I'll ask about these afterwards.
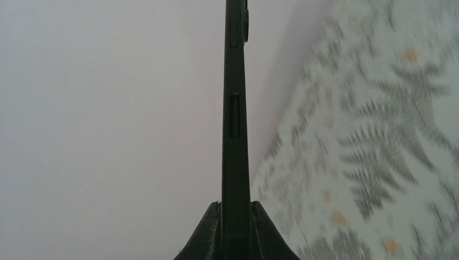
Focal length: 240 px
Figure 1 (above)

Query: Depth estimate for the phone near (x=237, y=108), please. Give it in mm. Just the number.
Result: 89
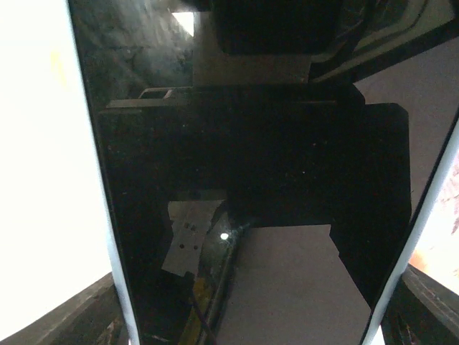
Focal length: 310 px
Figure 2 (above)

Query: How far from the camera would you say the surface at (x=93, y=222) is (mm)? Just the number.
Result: 149
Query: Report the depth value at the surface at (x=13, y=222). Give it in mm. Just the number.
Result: 142
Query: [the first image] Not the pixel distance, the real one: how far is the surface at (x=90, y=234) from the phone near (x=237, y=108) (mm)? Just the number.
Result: 434
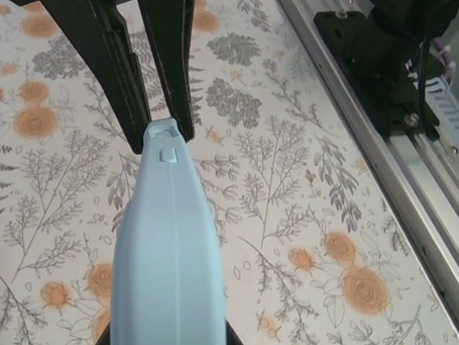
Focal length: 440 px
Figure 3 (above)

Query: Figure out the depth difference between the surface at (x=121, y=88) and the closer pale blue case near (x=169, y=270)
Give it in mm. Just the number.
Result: 100
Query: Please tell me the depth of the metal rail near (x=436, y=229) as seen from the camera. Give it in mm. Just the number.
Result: 434
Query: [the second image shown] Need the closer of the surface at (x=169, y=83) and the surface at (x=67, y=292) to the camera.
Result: surface at (x=169, y=83)
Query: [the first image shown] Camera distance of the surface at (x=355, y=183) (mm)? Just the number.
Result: 253
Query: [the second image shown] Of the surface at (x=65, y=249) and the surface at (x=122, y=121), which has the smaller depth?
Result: surface at (x=122, y=121)
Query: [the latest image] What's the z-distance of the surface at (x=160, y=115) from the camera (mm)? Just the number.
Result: 438
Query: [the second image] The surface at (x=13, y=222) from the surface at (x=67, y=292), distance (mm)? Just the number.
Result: 40
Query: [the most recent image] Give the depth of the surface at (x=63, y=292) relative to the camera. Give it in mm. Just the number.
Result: 315
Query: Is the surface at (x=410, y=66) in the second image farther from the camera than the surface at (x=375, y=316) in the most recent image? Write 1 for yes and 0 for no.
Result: 0
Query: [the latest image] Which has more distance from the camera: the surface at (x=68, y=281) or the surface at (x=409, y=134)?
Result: surface at (x=409, y=134)
